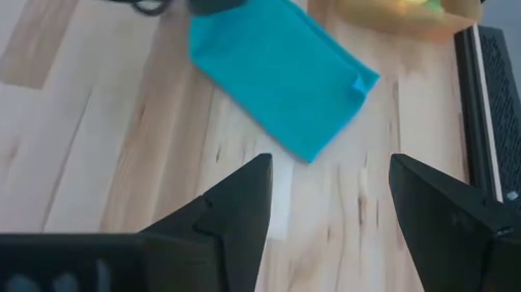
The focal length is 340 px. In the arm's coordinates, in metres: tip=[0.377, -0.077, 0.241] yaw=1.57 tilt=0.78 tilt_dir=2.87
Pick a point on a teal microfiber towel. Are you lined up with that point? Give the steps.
Teal microfiber towel: pixel (285, 71)
Going straight down, the gripper lands at: (243, 218)
Error right in the picture ≈ 0.038 m
Error up in the picture ≈ 0.170 m
Picture right, in the arm's axes = (cos(yaw), sin(yaw)) = (cos(1.57), sin(1.57)) = (0.001, 1.000)
Picture up, in the arm's axes = (-sin(yaw), cos(yaw)) = (-1.000, 0.001)
Move = error right × picture right + error up × picture up = 0.038 × (0.001, 1.000) + 0.170 × (-1.000, 0.001) = (-0.170, 0.038) m
New position = tip + move = (0.377, -0.077) + (-0.170, 0.038) = (0.207, -0.039) m
Distance to move = √((-0.170)² + 0.038²) = 0.174 m
Lined up (within 0.02 m)? 0.174 ≥ 0.02, so no
